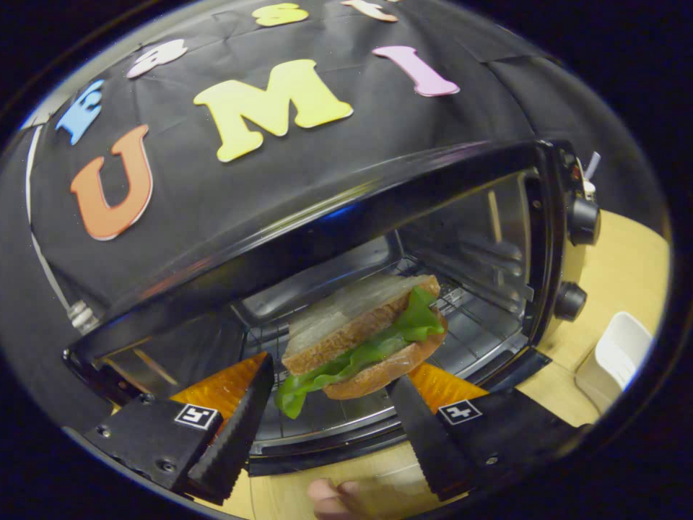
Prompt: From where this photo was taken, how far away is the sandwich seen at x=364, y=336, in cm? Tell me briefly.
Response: Maybe 11.5 cm.

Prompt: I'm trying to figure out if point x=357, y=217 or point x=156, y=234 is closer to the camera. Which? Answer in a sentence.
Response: Point x=357, y=217 is the nearer one.

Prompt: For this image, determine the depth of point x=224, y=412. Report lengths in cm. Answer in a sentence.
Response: Its depth is about 6.8 cm.

